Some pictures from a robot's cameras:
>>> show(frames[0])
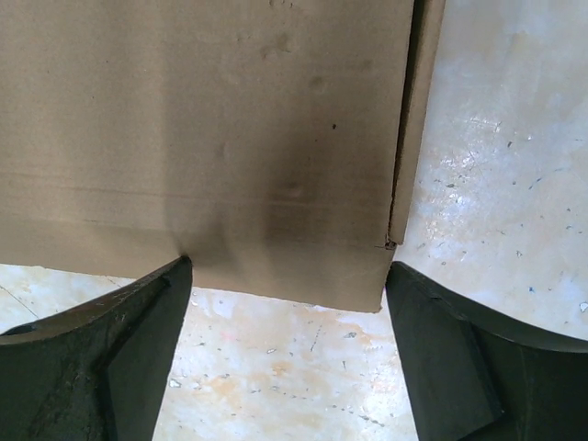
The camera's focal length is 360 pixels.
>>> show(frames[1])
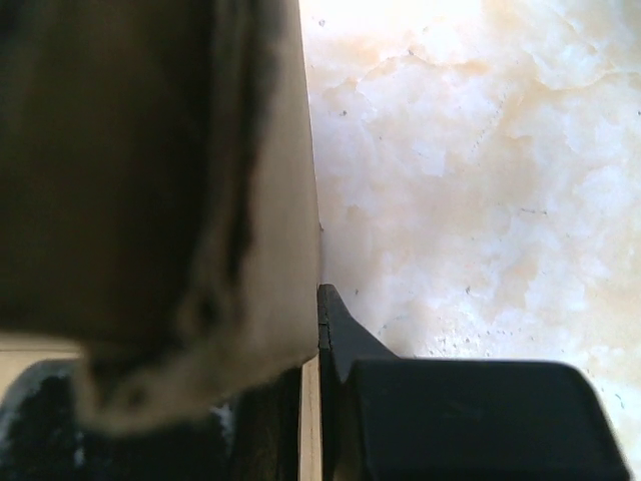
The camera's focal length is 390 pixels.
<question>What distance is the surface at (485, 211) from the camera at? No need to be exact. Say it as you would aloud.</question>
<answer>nineteen centimetres</answer>
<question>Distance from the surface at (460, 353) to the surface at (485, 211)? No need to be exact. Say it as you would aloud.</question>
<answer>seven centimetres</answer>
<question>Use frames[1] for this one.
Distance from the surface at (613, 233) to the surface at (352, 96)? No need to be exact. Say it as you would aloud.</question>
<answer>fourteen centimetres</answer>
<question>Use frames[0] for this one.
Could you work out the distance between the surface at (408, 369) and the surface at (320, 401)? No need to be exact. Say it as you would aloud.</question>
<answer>thirteen centimetres</answer>
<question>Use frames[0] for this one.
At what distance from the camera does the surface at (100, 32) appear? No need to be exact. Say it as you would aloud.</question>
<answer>twelve centimetres</answer>
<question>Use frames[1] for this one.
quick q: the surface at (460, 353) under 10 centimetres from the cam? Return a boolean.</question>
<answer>false</answer>
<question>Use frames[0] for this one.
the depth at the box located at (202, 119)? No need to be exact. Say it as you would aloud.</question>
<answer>thirteen centimetres</answer>
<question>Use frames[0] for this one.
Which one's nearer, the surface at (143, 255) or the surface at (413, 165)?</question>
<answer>the surface at (413, 165)</answer>
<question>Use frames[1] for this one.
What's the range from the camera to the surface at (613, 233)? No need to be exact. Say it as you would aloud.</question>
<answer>eighteen centimetres</answer>
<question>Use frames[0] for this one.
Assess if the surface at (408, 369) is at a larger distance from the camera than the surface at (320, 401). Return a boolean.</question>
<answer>false</answer>
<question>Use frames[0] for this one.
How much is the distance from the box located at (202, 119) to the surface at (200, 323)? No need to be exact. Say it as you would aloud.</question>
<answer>fourteen centimetres</answer>
